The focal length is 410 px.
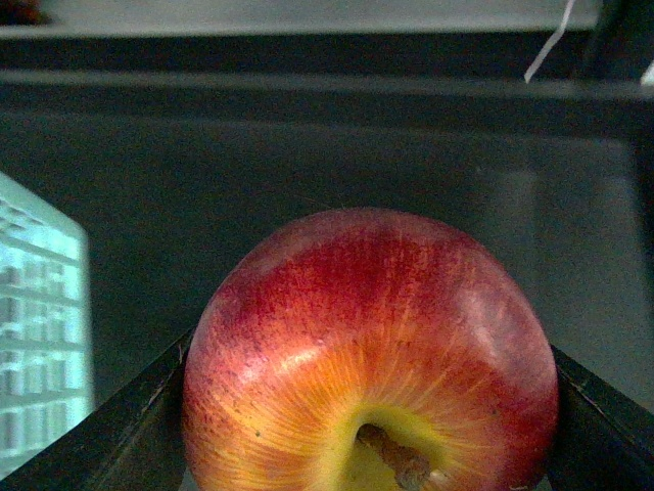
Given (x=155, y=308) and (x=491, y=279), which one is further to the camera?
(x=155, y=308)

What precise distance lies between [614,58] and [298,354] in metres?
0.561

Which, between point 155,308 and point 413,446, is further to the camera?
point 155,308

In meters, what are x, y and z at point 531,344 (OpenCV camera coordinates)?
(0.035, 0.016, 0.069)

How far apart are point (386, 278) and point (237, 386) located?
2.8 centimetres

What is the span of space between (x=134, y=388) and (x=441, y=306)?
0.057m

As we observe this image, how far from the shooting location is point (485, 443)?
0.064 m

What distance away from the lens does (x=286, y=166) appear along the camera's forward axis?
564 millimetres

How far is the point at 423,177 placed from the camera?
522 mm

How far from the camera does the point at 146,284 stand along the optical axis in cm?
50.5

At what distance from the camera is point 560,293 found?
1.406 ft

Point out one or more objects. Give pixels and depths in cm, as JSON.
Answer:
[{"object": "apple", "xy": [368, 347], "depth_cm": 6.1}]

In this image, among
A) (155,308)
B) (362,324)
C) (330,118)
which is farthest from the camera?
(330,118)

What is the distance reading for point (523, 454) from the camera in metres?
0.066

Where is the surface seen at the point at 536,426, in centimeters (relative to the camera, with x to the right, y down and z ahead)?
(3.5, 2.9, 6.7)

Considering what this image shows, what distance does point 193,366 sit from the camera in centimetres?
7.1

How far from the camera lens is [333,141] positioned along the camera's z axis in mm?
572
